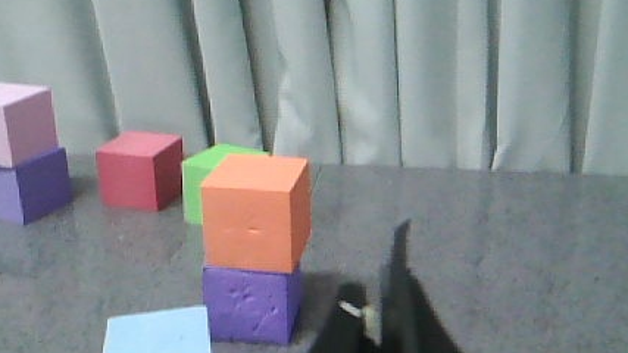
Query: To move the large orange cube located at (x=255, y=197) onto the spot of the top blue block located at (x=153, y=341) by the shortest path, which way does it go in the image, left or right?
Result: left
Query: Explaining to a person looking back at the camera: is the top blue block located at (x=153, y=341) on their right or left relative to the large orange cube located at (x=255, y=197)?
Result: right
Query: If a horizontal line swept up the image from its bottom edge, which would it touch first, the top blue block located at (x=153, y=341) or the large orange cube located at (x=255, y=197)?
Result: the top blue block
